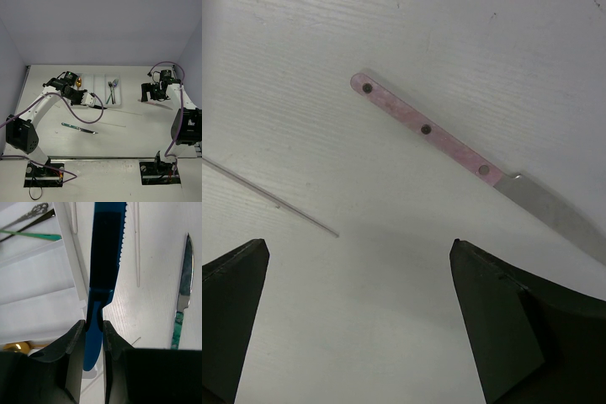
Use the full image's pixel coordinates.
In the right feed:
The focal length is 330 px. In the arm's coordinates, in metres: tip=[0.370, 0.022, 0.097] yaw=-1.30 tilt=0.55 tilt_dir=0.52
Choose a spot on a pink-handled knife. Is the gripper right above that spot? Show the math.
Pink-handled knife: at (427, 130)
Going straight down, the gripper lands at: (378, 187)
Gap right in the picture ≈ 0.031 m
Gap up in the picture ≈ 0.041 m
Picture right, in the arm's axes = (cos(yaw), sin(yaw)) = (cos(-1.30), sin(-1.30)) = (0.267, -0.964)
Picture up, in the arm's axes = (-sin(yaw), cos(yaw)) = (0.964, 0.267)
Move = gap right × picture right + gap up × picture up = 0.031 × (0.267, -0.964) + 0.041 × (0.964, 0.267) = (0.048, -0.019) m
New position = tip + move = (0.370, 0.022) + (0.048, -0.019) = (0.418, 0.003) m
Distance to move = √(0.048² + (-0.019)²) = 0.052 m
Lined up (within 0.02 m)? 0.052 ≥ 0.02, so no
